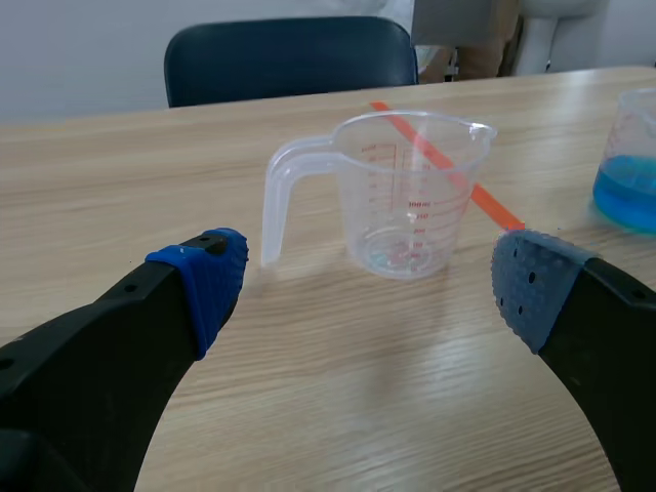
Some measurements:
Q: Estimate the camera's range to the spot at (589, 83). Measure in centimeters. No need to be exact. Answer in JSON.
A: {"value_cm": 63}
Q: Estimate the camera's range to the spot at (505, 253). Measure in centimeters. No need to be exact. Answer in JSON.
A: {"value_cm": 11}
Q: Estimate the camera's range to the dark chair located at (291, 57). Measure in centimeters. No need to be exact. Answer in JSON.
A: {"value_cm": 66}
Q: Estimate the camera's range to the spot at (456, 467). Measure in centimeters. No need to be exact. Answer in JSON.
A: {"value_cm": 17}
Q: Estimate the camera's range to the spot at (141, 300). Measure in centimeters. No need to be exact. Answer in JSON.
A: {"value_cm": 8}
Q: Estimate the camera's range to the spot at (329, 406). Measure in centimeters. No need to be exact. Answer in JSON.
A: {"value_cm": 20}
